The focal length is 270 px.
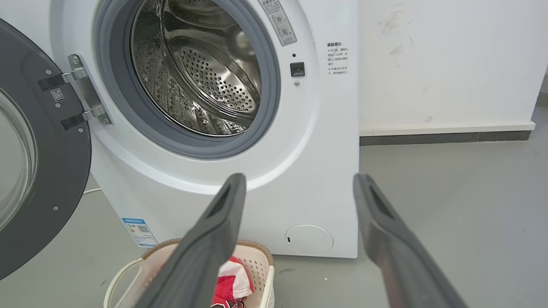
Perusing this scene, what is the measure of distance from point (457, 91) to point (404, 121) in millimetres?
203

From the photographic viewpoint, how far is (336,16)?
0.379 meters

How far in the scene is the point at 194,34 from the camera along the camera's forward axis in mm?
832

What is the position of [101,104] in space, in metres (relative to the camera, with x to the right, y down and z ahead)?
(-0.345, -0.097, 0.573)

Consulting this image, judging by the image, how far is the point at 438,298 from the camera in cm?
5.8

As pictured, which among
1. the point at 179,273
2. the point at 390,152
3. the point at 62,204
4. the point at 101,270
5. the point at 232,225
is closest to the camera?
the point at 179,273

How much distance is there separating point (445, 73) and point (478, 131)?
26.9 cm

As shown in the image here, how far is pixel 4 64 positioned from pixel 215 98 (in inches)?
20.52

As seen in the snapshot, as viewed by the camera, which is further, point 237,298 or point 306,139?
point 237,298

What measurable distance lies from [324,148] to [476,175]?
687 mm

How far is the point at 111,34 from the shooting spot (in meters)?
0.501

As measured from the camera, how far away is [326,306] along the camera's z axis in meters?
0.584

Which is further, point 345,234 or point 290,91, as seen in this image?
point 345,234

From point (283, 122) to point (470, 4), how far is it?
77.4 cm

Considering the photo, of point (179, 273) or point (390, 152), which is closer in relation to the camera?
point (179, 273)

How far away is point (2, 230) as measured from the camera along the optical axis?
0.463 metres

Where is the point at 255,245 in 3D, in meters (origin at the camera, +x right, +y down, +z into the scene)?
(-0.040, 0.190, 0.567)

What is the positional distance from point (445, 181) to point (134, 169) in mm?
903

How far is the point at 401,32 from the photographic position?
887 mm

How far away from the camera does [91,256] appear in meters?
0.847

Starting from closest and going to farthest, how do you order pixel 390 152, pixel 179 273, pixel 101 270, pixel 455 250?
pixel 179 273
pixel 455 250
pixel 101 270
pixel 390 152

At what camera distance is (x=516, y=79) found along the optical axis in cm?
87.9

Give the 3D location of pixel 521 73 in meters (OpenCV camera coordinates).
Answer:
(0.842, -0.275, 0.868)
